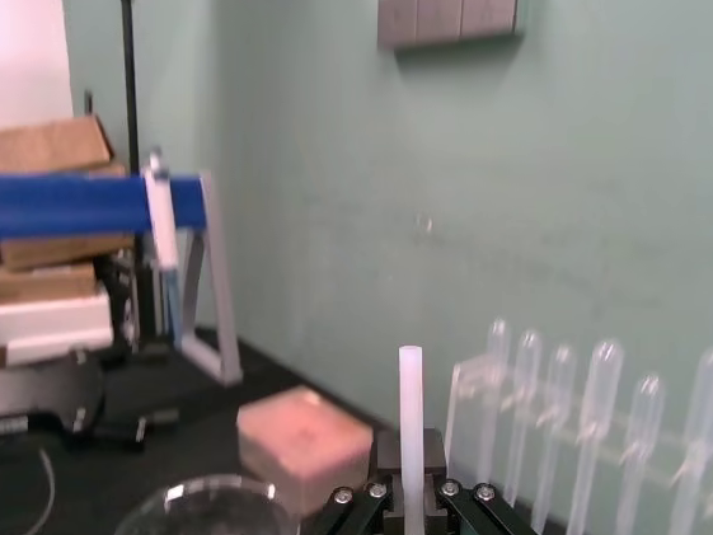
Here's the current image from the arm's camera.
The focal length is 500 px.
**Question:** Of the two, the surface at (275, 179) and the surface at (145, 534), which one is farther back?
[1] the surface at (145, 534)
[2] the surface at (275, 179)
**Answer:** [2]

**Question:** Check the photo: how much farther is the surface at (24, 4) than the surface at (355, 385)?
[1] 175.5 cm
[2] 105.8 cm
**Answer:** [2]

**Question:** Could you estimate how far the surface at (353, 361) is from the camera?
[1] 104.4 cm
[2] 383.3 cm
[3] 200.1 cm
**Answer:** [1]

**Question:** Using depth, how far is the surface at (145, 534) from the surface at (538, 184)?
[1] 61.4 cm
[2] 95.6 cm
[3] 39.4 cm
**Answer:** [1]

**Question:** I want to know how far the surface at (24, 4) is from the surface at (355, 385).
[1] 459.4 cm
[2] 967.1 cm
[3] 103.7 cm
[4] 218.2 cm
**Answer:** [4]

